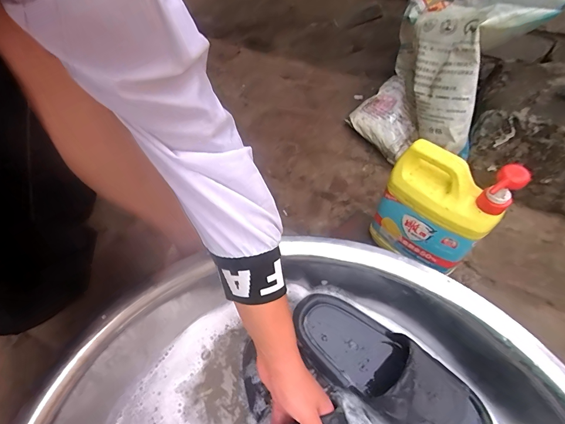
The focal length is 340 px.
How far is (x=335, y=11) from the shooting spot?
117.4 cm

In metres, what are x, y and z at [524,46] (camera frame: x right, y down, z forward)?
(0.472, -0.324, 0.732)

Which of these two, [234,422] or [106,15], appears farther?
[234,422]

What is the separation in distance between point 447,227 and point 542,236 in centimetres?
29.9

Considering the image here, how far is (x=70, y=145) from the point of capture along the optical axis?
0.275 meters

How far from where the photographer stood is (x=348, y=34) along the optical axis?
111.6 centimetres

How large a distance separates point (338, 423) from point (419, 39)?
630mm

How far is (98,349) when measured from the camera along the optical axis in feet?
1.239

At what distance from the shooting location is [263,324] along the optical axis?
1.215ft

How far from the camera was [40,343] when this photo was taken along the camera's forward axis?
0.512 m

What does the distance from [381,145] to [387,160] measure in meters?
0.040

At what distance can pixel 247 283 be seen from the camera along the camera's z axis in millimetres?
354

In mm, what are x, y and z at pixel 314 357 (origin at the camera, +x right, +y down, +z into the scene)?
(41, 195, 449)

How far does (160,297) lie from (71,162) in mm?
209

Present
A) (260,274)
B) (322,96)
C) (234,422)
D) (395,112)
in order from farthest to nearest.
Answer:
(322,96), (395,112), (234,422), (260,274)

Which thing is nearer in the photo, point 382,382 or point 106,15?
point 106,15

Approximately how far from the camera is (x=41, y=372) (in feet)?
1.606

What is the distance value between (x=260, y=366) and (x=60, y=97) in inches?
13.24

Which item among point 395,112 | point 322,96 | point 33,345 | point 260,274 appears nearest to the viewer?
point 260,274

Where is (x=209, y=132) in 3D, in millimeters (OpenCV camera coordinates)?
(-61, -65, 274)

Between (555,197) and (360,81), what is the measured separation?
0.519 m

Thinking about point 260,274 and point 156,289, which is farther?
point 156,289

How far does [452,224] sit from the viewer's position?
0.475m
